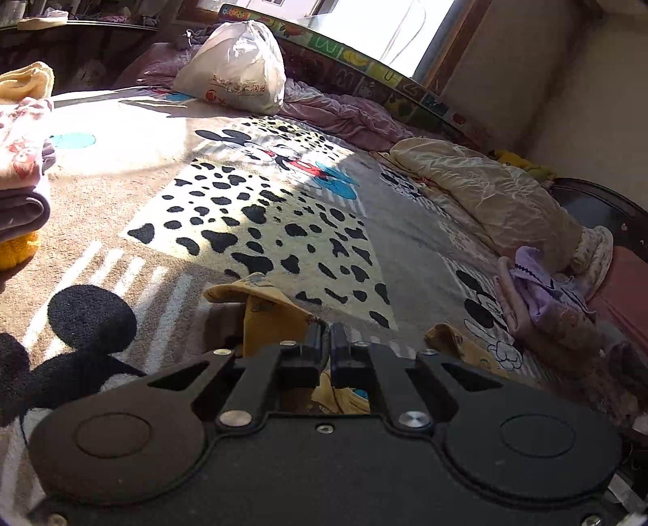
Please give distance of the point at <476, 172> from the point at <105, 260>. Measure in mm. The point at <476, 172> and the point at <105, 260> sit about 1070 millimeters from each other.
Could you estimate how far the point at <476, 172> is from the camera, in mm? The point at <476, 172> sits 937 millimeters from the camera.
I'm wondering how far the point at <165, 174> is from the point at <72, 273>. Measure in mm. The Euclidean distance from the point at <72, 273> to the point at <165, 174> measures 227 millimeters.
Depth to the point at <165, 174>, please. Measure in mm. The camera is separated from the point at <165, 174> by 369 millimeters.
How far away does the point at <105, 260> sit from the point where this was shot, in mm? From the viewpoint of this photo, the point at <105, 260> is 214 millimeters away.
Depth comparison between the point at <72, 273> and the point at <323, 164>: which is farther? Measured from the camera, the farther of the point at <72, 273> and the point at <323, 164> is the point at <323, 164>.
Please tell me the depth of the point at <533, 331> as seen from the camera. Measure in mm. The point at <533, 331> has a depth from the camera of 429 millimeters.
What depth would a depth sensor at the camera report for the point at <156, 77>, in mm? The depth of the point at <156, 77> is 804 millimeters.
